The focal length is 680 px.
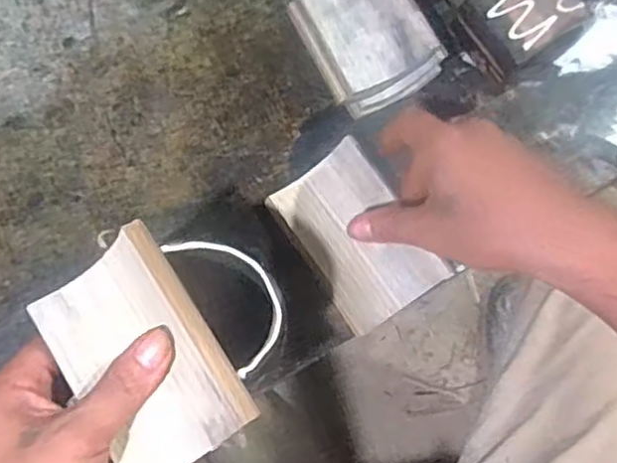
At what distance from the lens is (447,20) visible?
0.484 m

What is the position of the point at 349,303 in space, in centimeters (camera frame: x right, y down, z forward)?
(2.7, 4.8, 45.4)

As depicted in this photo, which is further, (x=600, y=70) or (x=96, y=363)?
(x=600, y=70)

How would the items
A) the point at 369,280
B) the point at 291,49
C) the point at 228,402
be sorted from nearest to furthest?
the point at 228,402 → the point at 369,280 → the point at 291,49

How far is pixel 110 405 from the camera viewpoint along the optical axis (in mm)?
316

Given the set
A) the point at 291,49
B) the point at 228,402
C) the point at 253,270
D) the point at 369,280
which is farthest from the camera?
the point at 291,49

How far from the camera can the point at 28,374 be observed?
1.089 ft

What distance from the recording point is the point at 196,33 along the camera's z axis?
510 mm

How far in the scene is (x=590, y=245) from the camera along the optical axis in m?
0.338

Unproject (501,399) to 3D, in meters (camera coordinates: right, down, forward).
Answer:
(0.158, 0.138, 0.558)

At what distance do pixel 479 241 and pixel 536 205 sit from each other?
35mm

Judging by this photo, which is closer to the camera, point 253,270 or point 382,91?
point 253,270

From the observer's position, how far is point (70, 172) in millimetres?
476

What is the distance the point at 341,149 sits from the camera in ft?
1.521

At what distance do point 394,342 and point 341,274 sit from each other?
55.3 centimetres

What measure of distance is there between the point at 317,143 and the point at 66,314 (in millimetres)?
221

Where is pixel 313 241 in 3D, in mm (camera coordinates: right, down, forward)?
(3, 7, 458)

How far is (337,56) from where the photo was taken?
464 mm

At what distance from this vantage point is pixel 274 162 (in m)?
0.485

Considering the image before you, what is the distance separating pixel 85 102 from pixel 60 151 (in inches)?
1.63

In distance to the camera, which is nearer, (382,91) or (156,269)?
(156,269)

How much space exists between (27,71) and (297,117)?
20.3 centimetres

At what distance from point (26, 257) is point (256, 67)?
0.213m
